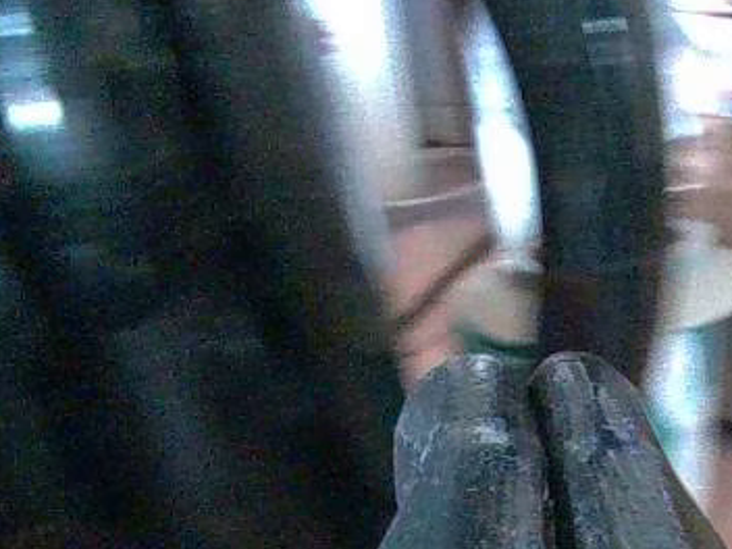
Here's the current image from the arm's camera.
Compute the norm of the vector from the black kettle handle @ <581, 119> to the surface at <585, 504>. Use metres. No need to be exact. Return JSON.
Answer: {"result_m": 0.07}
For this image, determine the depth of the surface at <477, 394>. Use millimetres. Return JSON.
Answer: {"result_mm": 80}
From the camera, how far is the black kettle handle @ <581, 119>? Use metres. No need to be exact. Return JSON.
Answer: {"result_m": 0.12}
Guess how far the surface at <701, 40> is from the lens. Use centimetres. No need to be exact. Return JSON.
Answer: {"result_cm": 28}
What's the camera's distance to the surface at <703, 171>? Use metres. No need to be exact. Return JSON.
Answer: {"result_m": 0.29}
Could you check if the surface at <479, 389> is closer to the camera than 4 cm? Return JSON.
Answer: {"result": false}
